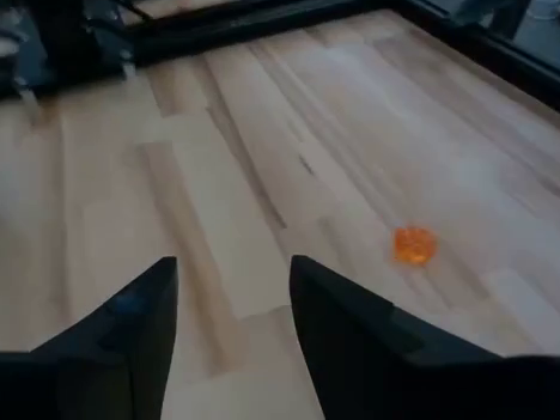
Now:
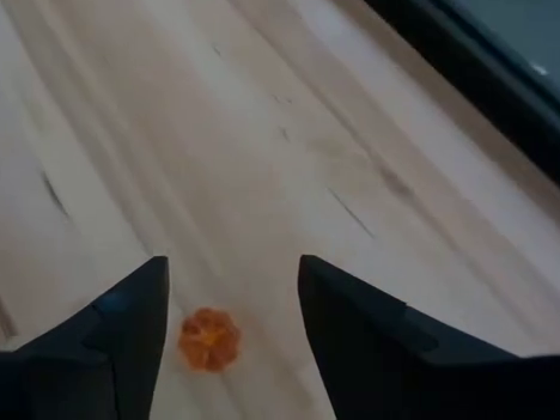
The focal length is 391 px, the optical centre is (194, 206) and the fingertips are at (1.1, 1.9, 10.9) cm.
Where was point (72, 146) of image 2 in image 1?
[318, 147]
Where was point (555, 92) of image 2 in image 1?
out of view
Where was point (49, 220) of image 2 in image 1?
[305, 179]
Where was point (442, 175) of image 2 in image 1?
out of view
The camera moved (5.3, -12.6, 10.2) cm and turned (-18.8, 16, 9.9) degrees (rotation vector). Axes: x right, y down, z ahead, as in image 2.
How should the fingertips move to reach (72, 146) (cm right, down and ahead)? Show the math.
Match in image 1: (318, 147)
Lens distortion: small
Without the rotation = (318, 147) rotated by (18.8, -16, -9.9) degrees = (188, -4)
Parallax in y = -4 - 146 = -150 px
Pixels from centre = -4 - 206 = -210 px
Depth = (focal length * move down - pixels from centre * move ahead) / parallax = (391 * (-12.6) - (-210) * 10.2) / (-150) = (-4926.6 - (-2142)) / (-150) = -2784.6 / (-150) = 18.6 cm
Right of the camera = (x - centre x) * depth / focal length = (72 - 194) * 18.6 / 391 = -5.8 cm
Down from the camera = (y - centre y) * depth / focal length = (146 - 206) * 18.6 / 391 = -2.9 cm
From the fingertips = (right, down, depth) - fingertips = (-5.8, -2.9, 18.6) - (1.1, 1.9, 10.9) = (-6.9, -4.8, 7.7) cm
If I closed now, would that point be between the fingertips? no
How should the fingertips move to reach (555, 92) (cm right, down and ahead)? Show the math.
Match in image 1: out of view, so can't triangulate
Depth ~ 17.7 cm
Right of the camera ~ 16.6 cm
Down from the camera ~ -5.2 cm
From the fingertips = (right, down, depth) - fingertips = (16.6, -5.2, 17.7) - (1.1, 1.9, 10.9) = (15.5, -7.1, 6.8) cm
If I closed now, would that point be between the fingertips? no
